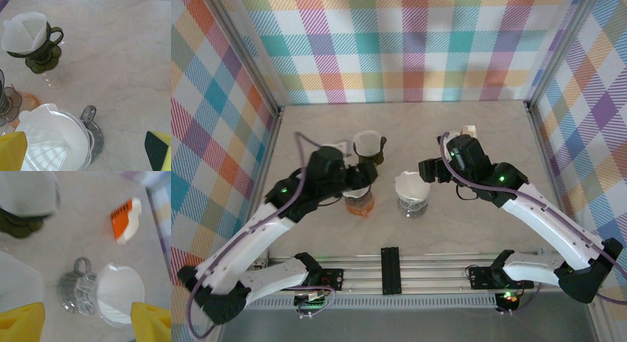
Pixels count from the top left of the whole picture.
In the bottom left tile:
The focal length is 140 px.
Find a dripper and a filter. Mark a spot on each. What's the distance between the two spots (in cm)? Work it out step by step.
Dripper: pixel (77, 292), depth ~ 28.2 cm
Filter: pixel (119, 293), depth ~ 28.2 cm
Difference across the image ~ 8.3 cm
Depth difference = 28.2 - 28.2 = 0.0 cm
Distance = sqrt(difference across the image**2 + depth difference**2) = sqrt(8.3**2 + 0.0**2) = 8.3 cm
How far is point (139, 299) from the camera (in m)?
0.256
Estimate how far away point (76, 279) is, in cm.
32.2
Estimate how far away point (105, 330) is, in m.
0.407
